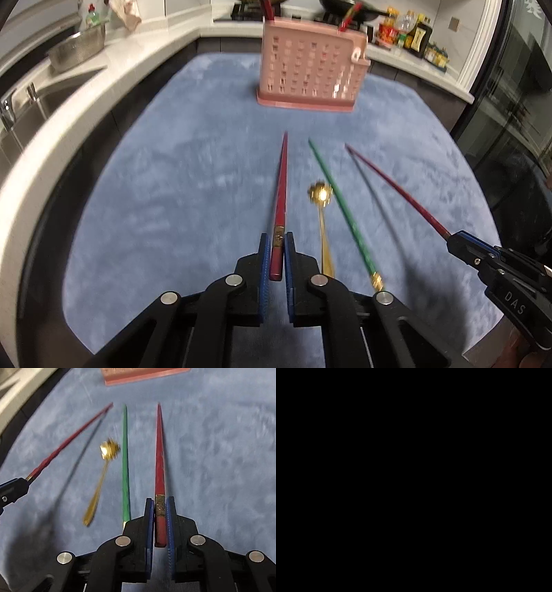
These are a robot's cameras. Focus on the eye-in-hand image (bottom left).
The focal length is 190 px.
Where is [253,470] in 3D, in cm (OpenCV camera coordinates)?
(12.7, -0.7, 18.2)

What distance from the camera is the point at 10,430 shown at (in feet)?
1.410

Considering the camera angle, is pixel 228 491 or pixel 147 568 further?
pixel 228 491

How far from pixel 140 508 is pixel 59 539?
4.54 inches

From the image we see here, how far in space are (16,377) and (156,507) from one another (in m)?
0.803

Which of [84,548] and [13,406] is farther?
[13,406]

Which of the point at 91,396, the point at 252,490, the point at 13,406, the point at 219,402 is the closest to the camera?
the point at 252,490

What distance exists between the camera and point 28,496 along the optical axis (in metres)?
0.276

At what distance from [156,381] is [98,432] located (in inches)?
5.84

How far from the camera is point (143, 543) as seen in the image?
0.267 ft

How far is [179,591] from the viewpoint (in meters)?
0.151

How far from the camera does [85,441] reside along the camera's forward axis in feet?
0.964

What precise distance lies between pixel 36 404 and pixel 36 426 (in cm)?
18.1

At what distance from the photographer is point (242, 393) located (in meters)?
0.242

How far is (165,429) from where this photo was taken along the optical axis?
0.252 meters

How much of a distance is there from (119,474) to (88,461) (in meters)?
0.061

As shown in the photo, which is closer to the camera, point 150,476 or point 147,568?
point 147,568

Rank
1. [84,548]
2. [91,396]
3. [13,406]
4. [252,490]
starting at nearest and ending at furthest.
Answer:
[252,490] → [84,548] → [91,396] → [13,406]

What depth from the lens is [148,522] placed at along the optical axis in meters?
0.097

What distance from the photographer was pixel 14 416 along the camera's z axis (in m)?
0.433

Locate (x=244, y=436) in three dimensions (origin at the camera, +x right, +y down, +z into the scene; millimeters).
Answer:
(133, -52, 206)

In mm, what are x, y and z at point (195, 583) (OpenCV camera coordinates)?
(49, 97, 150)

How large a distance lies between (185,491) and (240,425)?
4.71 inches
